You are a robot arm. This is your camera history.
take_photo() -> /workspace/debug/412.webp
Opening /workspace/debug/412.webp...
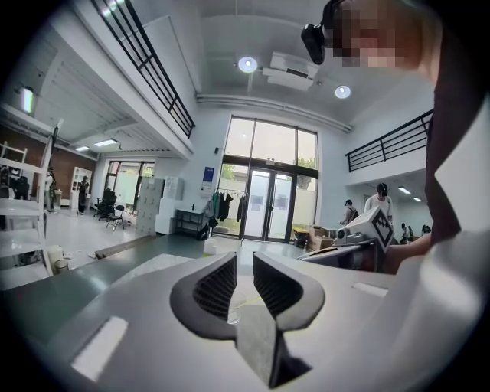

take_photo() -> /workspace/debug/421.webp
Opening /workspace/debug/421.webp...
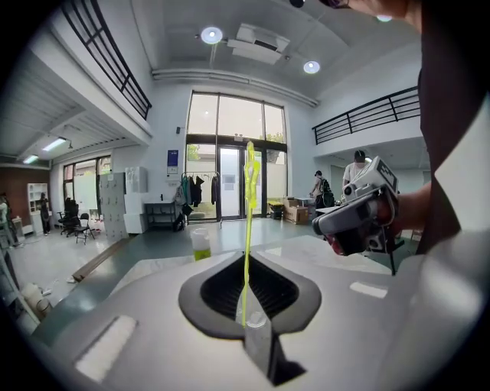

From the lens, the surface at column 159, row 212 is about 2.67 m away.
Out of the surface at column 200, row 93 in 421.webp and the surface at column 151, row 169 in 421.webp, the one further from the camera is the surface at column 200, row 93 in 421.webp.
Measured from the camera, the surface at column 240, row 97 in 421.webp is 3.46 m away.
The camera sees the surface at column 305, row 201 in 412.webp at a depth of 3.79 m.
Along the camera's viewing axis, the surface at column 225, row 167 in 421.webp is 3.56 m out.
